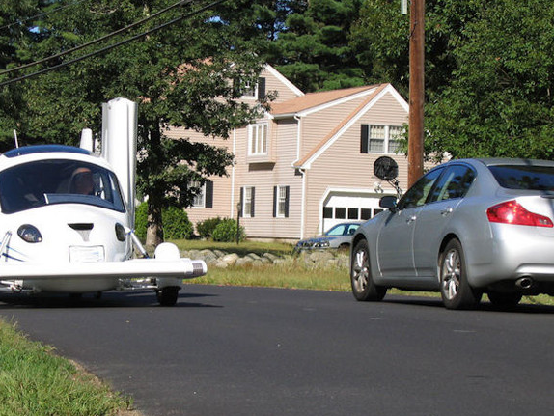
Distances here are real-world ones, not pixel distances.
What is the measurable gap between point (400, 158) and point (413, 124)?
30042 millimetres

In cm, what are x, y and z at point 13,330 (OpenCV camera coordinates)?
(-234, 109, 1037)

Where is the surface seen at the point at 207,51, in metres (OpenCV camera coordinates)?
(-2.23, -5.04, 37.77)

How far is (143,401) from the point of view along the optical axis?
7.09m

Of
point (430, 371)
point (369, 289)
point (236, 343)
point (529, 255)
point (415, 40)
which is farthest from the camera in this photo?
point (415, 40)

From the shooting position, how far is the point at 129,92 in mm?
36787

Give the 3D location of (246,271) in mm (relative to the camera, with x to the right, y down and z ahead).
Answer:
(-673, 1411, 25830)

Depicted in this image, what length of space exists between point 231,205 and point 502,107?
104 feet

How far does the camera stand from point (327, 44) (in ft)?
228

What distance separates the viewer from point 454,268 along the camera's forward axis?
43.4ft

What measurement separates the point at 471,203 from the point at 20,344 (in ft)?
18.8

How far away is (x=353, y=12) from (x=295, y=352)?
192 feet

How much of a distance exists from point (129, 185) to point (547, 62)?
11506mm

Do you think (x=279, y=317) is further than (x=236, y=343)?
Yes

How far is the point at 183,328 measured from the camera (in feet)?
36.9

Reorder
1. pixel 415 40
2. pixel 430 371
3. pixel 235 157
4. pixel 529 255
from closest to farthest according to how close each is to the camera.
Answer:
1. pixel 430 371
2. pixel 529 255
3. pixel 415 40
4. pixel 235 157

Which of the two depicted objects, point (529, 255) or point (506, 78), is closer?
point (529, 255)

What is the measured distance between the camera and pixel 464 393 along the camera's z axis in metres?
7.24

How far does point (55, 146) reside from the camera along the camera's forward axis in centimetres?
1633

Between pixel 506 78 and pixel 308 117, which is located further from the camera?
pixel 308 117

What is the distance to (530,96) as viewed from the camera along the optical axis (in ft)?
84.7

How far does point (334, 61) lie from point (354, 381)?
6247 cm

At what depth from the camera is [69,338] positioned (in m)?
10.5
